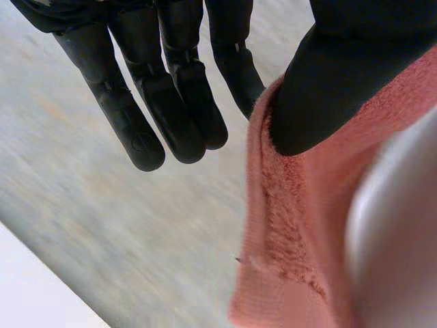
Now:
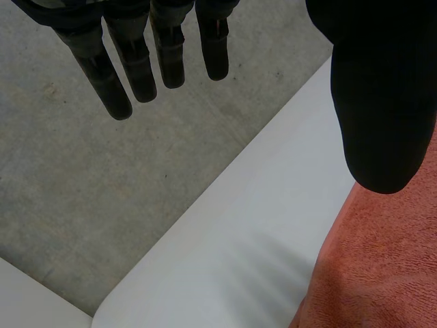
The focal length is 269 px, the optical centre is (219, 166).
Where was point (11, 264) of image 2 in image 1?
out of view
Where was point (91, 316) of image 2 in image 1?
out of view
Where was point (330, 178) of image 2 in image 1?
out of view
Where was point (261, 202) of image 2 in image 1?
out of view
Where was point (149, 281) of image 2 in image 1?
out of view
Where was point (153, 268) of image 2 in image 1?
out of view
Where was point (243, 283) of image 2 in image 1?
out of view
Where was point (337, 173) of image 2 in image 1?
out of view
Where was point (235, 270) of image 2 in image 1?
out of view
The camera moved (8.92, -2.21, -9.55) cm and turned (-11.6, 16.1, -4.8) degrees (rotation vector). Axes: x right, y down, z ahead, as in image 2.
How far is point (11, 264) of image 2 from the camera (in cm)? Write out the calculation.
Same point in image 1: out of view, so can't triangulate
Depth ≈ 57.0 cm
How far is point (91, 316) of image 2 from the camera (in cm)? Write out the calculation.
Same point in image 1: out of view, so can't triangulate
Depth ≈ 61.6 cm
